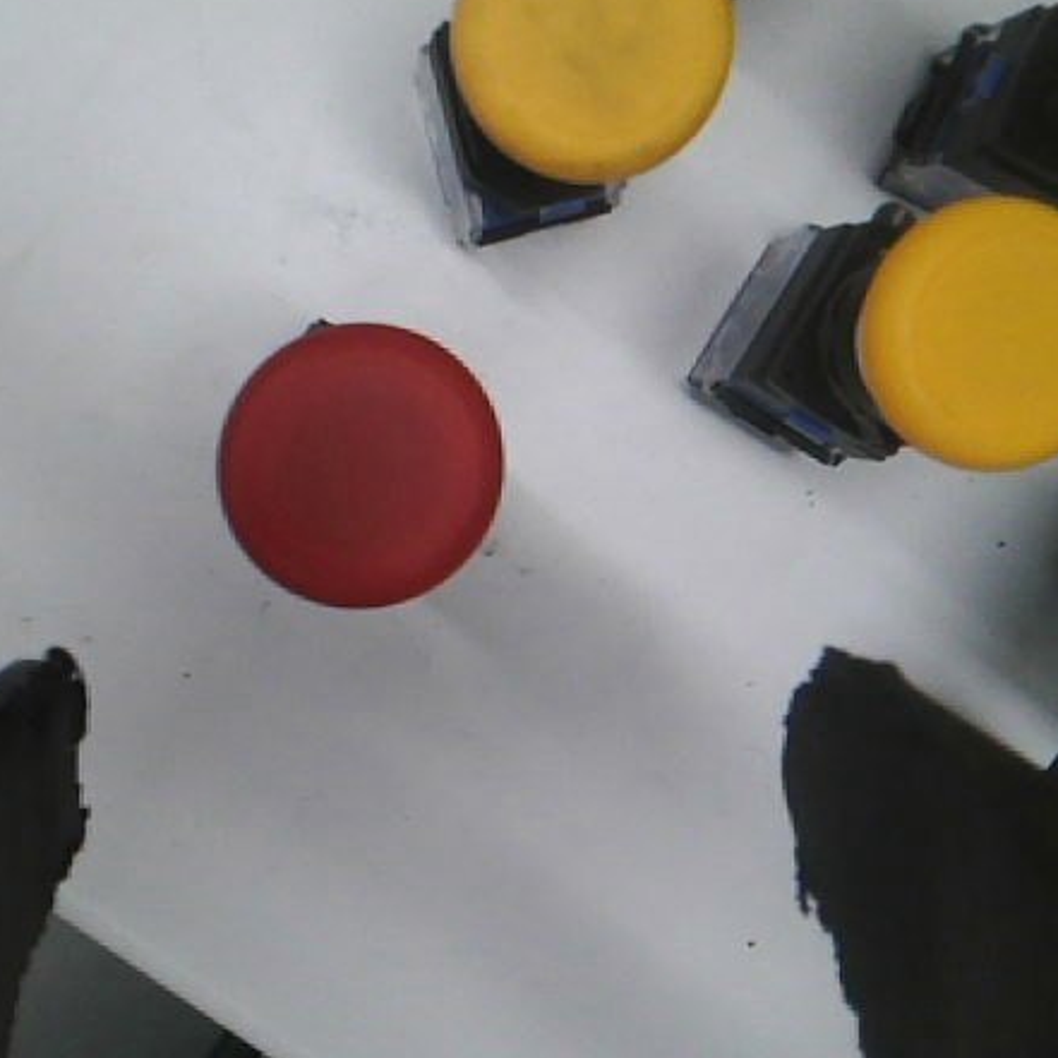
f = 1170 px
> Hey, how wide's the red button seen at x=361, y=442? Reply in plain English.
38 mm wide.
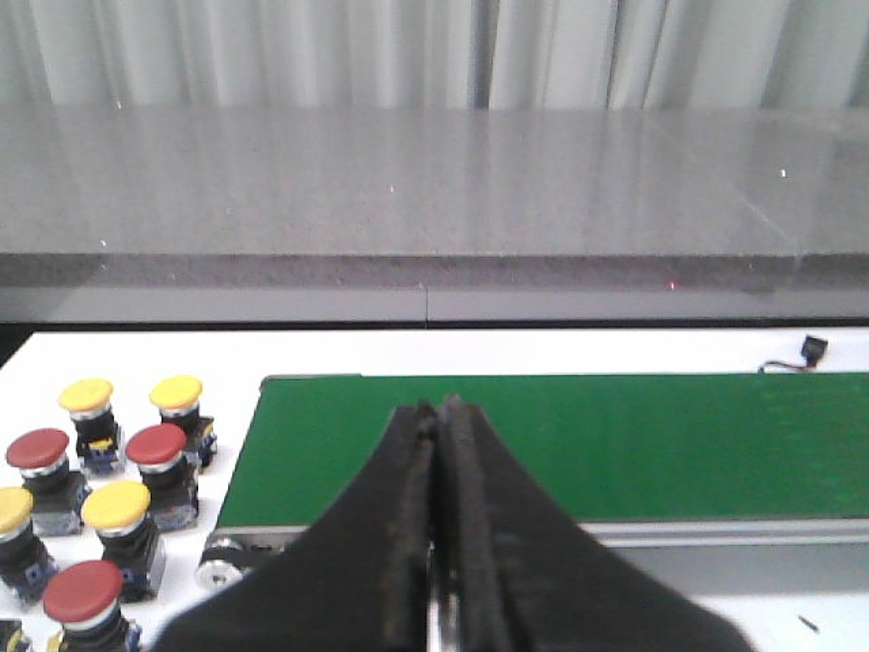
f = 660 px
> Hey, how wide's the yellow button seen at x=118, y=503? Reply in plain English.
38 mm wide.
